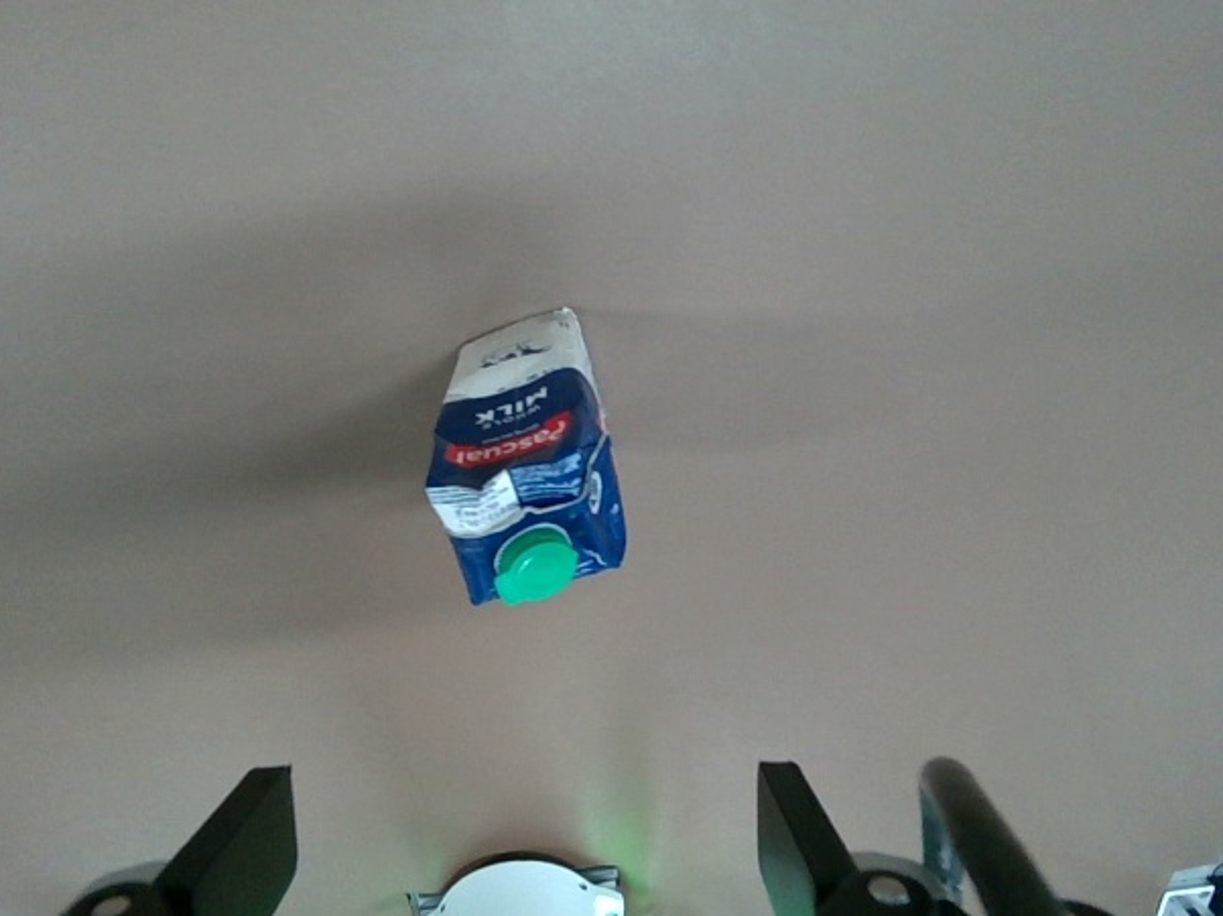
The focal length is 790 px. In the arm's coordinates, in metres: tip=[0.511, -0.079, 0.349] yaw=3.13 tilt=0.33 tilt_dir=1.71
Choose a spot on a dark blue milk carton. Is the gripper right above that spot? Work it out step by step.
Dark blue milk carton: at (525, 498)
Spot straight below the gripper: (523, 474)
Offset right in the image ≈ 0.000 m
Offset up in the image ≈ -0.010 m
Image right, in the arm's axes = (cos(yaw), sin(yaw)) = (cos(3.13), sin(3.13)) = (-1.000, 0.012)
Image up, in the arm's axes = (-sin(yaw), cos(yaw)) = (-0.012, -1.000)
Move = offset right × image right + offset up × image up = 0.000 × (-1.000, 0.012) + (-0.010) × (-0.012, -1.000) = (0.000, 0.010) m
Goal = tip + move = (0.511, -0.079) + (0.000, 0.010) = (0.511, -0.069) m
Length of the move = √(0.000² + 0.010²) = 0.010 m
Lined up (within 0.02 m)? 0.010 < 0.02, so yes
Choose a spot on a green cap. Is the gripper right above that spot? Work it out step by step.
Green cap: at (539, 559)
Spot straight below the gripper: (523, 474)
Offset right in the image ≈ 0.004 m
Offset up in the image ≈ -0.036 m
Image right, in the arm's axes = (cos(yaw), sin(yaw)) = (cos(3.13), sin(3.13)) = (-1.000, 0.012)
Image up, in the arm's axes = (-sin(yaw), cos(yaw)) = (-0.012, -1.000)
Move = offset right × image right + offset up × image up = 0.004 × (-1.000, 0.012) + (-0.036) × (-0.012, -1.000) = (-0.004, 0.036) m
Goal = tip + move = (0.511, -0.079) + (-0.004, 0.036) = (0.507, -0.043) m
Length of the move = √((-0.004)² + 0.036²) = 0.036 m
Lined up (within 0.02 m)? 0.036 ≥ 0.02, so no
